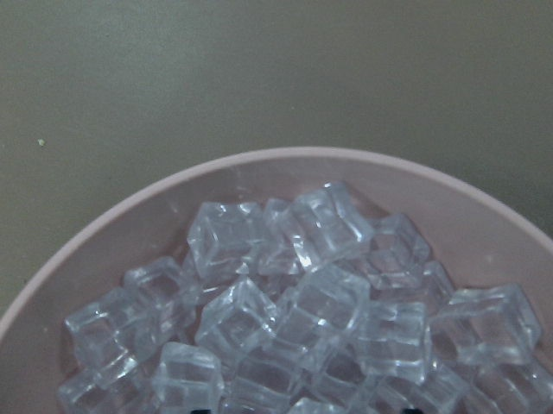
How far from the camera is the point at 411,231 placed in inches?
6.13

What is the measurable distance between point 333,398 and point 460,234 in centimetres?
8.0

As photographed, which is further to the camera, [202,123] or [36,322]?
[202,123]

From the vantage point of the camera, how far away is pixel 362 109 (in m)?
0.253

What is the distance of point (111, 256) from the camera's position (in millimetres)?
134

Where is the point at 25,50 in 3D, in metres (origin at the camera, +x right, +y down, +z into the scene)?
(-0.155, -0.098, 0.247)

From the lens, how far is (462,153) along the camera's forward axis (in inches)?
9.78

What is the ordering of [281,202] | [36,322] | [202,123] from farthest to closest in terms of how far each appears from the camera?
[202,123] → [281,202] → [36,322]

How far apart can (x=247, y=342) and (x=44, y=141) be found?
0.559 ft

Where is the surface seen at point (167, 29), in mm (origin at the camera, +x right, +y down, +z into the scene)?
(-71, -116, 259)

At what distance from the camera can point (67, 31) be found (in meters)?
0.253

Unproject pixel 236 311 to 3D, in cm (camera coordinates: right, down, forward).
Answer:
(-1.6, 4.0, 15.5)

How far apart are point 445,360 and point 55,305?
0.450 feet

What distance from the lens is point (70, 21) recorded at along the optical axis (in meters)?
0.255

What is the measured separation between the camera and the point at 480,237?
147mm

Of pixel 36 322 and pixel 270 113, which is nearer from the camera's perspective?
pixel 36 322

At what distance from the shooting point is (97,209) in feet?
0.725

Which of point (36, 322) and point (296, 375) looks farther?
point (296, 375)

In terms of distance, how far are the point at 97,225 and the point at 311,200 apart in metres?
0.074

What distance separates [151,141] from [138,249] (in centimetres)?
11.1

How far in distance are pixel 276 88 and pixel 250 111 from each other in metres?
0.024

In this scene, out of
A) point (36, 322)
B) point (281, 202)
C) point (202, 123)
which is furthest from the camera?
point (202, 123)

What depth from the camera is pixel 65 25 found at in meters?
0.254
